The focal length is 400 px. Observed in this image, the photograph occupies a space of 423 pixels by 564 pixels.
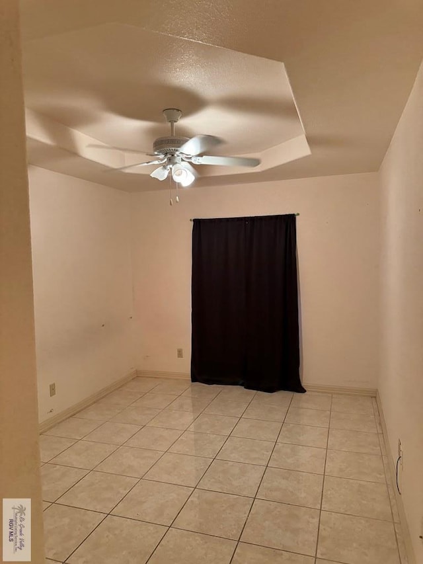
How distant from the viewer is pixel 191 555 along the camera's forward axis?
2.04 m

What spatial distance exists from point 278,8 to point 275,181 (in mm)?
3155

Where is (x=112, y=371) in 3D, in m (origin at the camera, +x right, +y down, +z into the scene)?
(-1.14, 1.04, 4.61)

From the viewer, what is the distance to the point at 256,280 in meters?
4.52

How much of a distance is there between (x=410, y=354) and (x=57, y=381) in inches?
119

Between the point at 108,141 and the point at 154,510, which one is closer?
the point at 154,510

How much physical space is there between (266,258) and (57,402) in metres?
2.59

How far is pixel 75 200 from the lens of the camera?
13.1 feet

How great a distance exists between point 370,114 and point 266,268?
2.30 m

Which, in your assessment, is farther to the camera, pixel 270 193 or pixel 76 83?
pixel 270 193

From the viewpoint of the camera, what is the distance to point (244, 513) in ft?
7.74

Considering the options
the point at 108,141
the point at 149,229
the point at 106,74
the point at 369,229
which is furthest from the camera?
the point at 149,229

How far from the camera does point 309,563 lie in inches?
77.3

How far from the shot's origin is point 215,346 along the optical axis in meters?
4.73

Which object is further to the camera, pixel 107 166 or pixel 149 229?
pixel 149 229

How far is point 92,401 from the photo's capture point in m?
4.20

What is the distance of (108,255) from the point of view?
4.57 meters

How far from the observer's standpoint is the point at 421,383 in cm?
178

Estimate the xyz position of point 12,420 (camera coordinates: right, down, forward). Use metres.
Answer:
(-0.44, 0.31, 0.89)

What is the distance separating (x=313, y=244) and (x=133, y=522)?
3.13m

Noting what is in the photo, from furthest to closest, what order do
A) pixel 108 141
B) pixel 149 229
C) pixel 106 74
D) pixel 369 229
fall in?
pixel 149 229 > pixel 369 229 > pixel 108 141 > pixel 106 74

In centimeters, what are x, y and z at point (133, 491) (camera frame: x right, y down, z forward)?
(-51, 137, 260)

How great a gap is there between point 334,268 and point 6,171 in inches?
151
